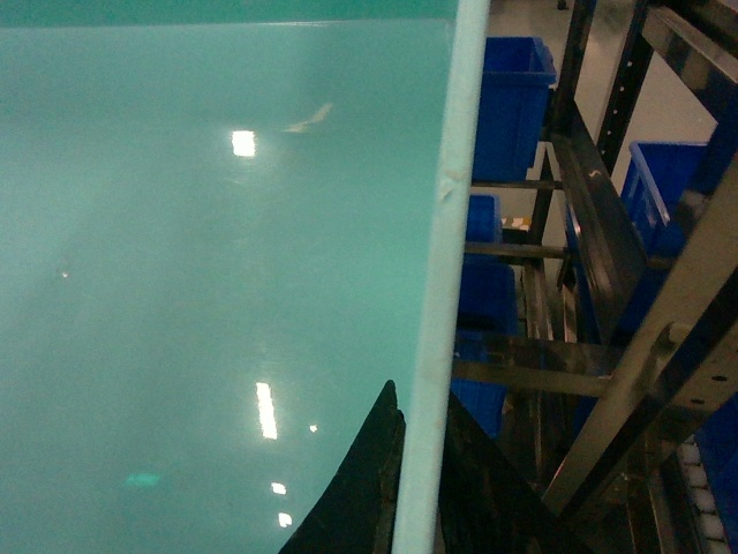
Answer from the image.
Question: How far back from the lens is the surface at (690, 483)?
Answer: 0.751 metres.

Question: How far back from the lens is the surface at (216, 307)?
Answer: 0.165 metres.

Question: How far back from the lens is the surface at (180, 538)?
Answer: 0.148 metres.

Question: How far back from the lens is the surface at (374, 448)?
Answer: 0.077 metres.

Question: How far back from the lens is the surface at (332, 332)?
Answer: 0.155 metres.

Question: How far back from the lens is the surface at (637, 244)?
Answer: 0.505 metres.

